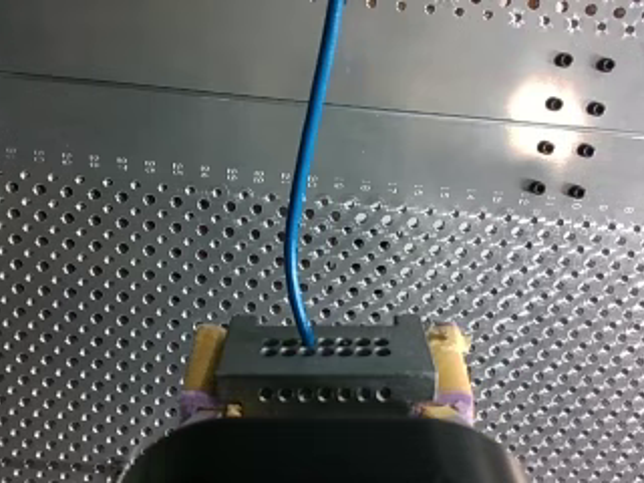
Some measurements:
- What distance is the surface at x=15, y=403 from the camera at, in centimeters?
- 49.7 centimeters
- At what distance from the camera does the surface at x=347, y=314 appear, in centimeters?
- 48.4 centimeters
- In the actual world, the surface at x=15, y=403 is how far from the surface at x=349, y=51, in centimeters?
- 38.7 centimeters
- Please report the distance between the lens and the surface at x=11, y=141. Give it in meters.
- 0.439 meters
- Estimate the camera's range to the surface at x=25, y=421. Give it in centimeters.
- 50.6 centimeters
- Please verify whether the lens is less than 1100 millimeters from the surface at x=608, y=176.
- yes
